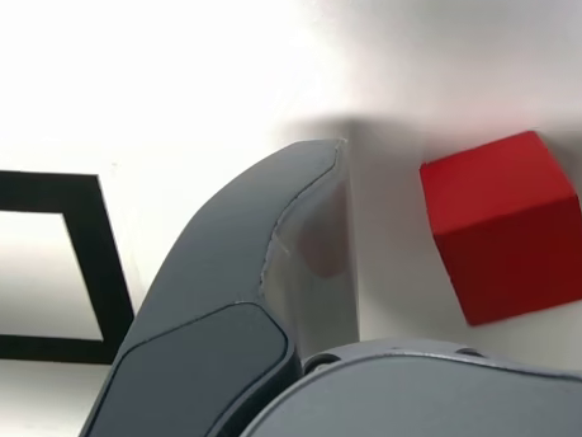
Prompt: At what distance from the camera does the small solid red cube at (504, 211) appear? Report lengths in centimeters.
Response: The small solid red cube at (504, 211) sits about 13.3 cm away.

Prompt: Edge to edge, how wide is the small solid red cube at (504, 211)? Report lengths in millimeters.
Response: I'd put it at 38 mm.

